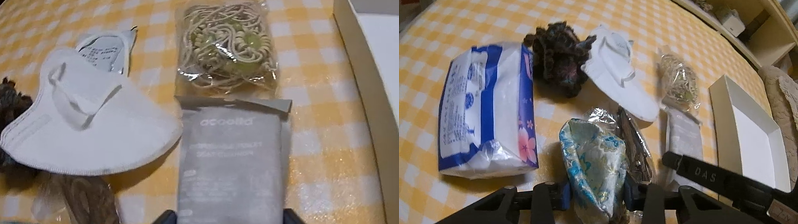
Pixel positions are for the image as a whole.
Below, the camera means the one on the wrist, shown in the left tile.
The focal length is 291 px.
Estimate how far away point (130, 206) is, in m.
0.181
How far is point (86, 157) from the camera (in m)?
0.179
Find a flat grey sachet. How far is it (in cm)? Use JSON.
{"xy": [230, 181], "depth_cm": 13.7}
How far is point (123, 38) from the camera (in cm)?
25.7
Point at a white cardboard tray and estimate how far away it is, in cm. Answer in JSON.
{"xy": [358, 29], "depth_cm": 17.3}
